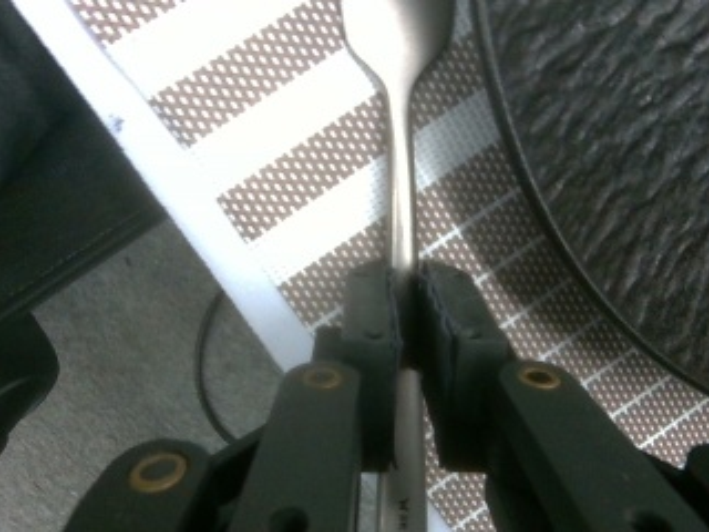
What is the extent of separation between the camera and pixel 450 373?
0.239 ft

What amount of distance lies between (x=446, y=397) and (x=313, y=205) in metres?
0.050

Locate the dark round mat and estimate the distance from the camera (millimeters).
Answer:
(668, 167), 98 millimeters

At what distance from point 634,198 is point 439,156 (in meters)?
0.040

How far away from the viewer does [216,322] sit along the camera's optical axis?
2.208ft

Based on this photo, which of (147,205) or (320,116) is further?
(147,205)

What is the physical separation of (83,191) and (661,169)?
23.7cm

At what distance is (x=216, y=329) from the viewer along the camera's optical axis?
675 mm

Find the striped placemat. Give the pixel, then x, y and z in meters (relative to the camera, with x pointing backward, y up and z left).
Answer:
(258,123), at (-0.099, 0.029, 0.020)

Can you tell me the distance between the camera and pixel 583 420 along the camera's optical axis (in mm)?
60

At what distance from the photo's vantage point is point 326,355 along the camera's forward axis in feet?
0.254

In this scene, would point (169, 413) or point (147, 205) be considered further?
point (169, 413)

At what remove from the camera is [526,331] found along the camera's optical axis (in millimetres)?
115

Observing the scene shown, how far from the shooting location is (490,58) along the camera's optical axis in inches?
3.15

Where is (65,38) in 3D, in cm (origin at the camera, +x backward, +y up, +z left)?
(-9.1, 4.3, 5.5)

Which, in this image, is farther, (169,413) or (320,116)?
(169,413)

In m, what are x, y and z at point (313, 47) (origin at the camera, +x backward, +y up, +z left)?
(-0.098, 0.044, 0.008)

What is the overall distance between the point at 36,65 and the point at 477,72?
18.2 centimetres

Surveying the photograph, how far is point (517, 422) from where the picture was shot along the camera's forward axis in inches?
2.42

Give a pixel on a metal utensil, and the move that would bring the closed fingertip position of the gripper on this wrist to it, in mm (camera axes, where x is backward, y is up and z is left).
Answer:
(402, 167), offset (13, 27, 0)
